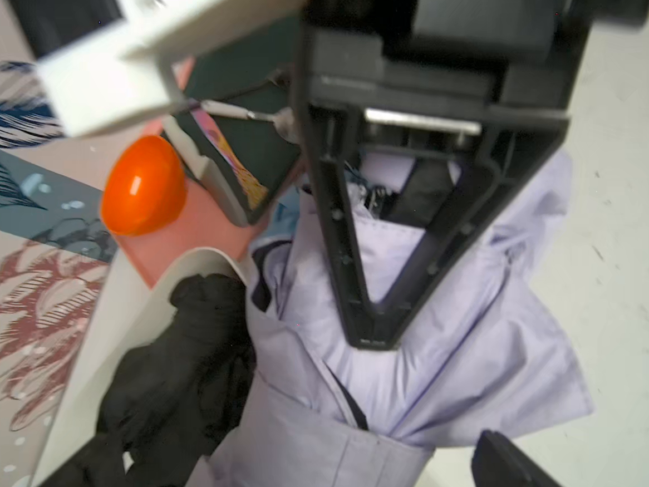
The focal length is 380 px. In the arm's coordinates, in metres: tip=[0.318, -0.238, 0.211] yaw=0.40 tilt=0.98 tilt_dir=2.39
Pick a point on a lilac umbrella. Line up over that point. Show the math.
Lilac umbrella: pixel (492, 314)
Where the gripper would land: (334, 442)
Error right in the picture ≈ 0.048 m
Error up in the picture ≈ 0.033 m
Picture right, in the arm's axes = (cos(yaw), sin(yaw)) = (cos(0.40), sin(0.40)) = (0.921, 0.389)
Picture up, in the arm's axes = (-sin(yaw), cos(yaw)) = (-0.389, 0.921)
Move = error right * picture right + error up * picture up = 0.048 * (0.921, 0.389) + 0.033 * (-0.389, 0.921) = (0.031, 0.049) m
Goal = tip + move = (0.318, -0.238) + (0.031, 0.049) = (0.349, -0.189) m
Length of the move = sqrt(0.031^2 + 0.049^2) = 0.058 m
Lined up to begin with (within 0.02 m)? 0.058 >= 0.02, so no
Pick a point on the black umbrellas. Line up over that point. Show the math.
Black umbrellas: pixel (173, 391)
Where the gripper would land: (334, 442)
Error right in the picture ≈ -0.205 m
Error up in the picture ≈ 0.018 m
Picture right, in the arm's axes = (cos(yaw), sin(yaw)) = (cos(0.40), sin(0.40)) = (0.921, 0.389)
Picture up, in the arm's axes = (-sin(yaw), cos(yaw)) = (-0.389, 0.921)
Move = error right * picture right + error up * picture up = -0.205 * (0.921, 0.389) + 0.018 * (-0.389, 0.921) = (-0.196, -0.063) m
Goal = tip + move = (0.318, -0.238) + (-0.196, -0.063) = (0.122, -0.301) m
Length of the move = sqrt((-0.196)^2 + (-0.063)^2) = 0.206 m
Lined up to begin with (within 0.02 m)? 0.206 >= 0.02, so no
